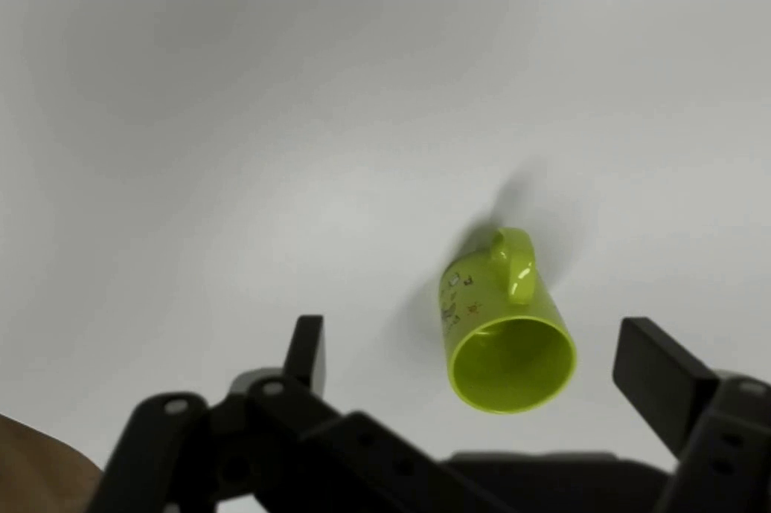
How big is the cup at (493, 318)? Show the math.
Actual span ≈ 12.1 cm
Opposite edges: (467, 255), (531, 408)
Span in pixels = sqrt((531 - 467)^2 + (408 - 255)^2) = 166 px
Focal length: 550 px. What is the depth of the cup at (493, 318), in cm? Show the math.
Depth = focal length * actual span / span in pixels = 550 * 12.1 / 166 = 40.1 cm
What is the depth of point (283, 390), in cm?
11.5
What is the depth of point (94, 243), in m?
0.43
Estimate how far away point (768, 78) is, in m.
0.36
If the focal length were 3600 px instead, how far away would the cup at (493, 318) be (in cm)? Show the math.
Depth = focal length * actual span / span in pixels = 3600 * 12.1 / 166 = 262.4 cm
